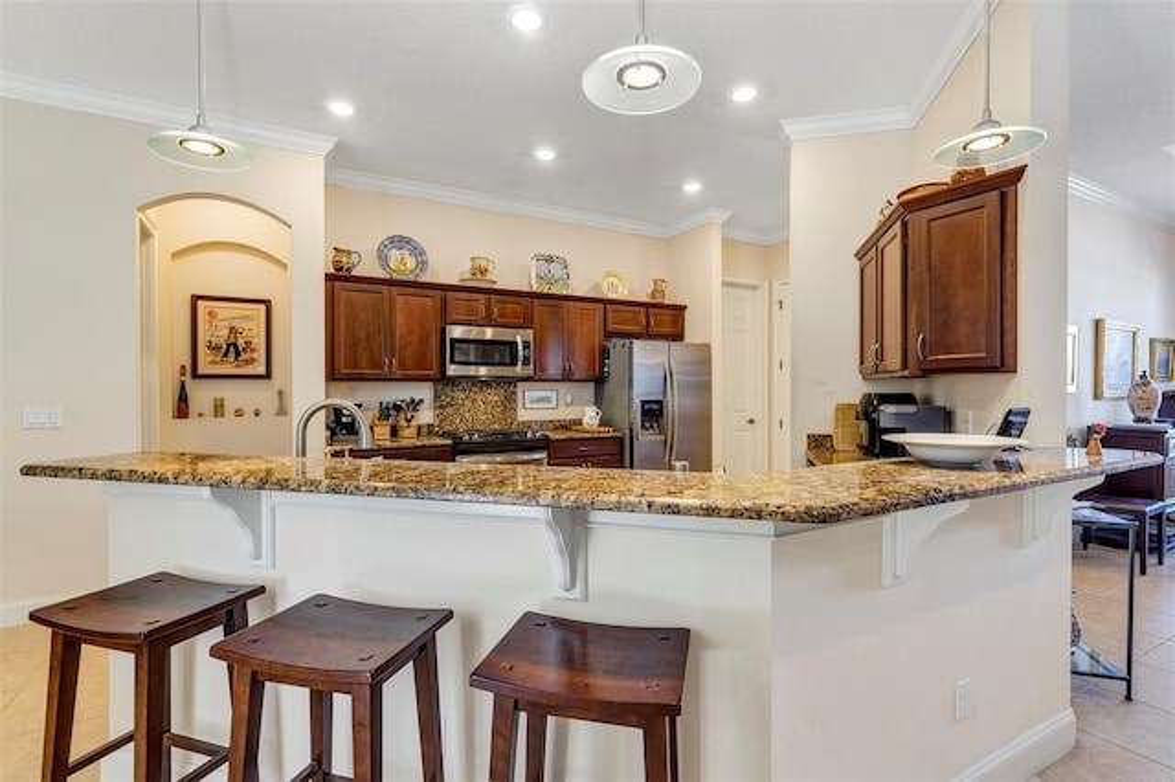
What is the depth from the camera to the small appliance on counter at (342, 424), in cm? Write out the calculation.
Opposite edges: (358, 406), (359, 445)
Physical size across the view ≈ 30.1 cm
Size in the image = √((359 - 358)² + (445 - 406)²) = 39 px
Focal length ≈ 570 px
Depth = focal length · physical size / size in the image = 570 · 30.1 / 39 = 439.9 cm
